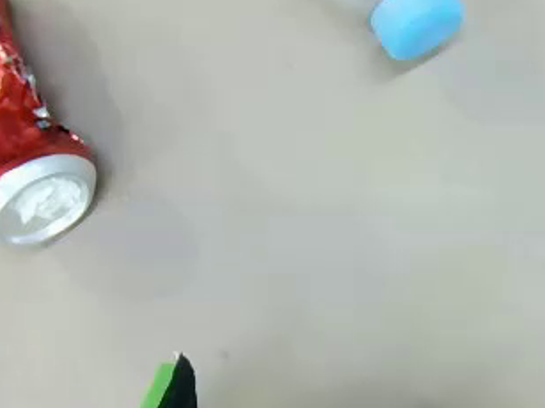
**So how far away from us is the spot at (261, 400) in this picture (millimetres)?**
Around 236 mm.

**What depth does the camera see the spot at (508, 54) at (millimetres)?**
It's about 231 mm away.

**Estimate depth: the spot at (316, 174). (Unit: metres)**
It's about 0.242 m away.

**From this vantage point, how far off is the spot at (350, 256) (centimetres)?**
Maybe 23.6 cm.

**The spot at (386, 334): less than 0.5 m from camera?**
Yes

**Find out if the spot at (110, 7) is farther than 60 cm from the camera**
No

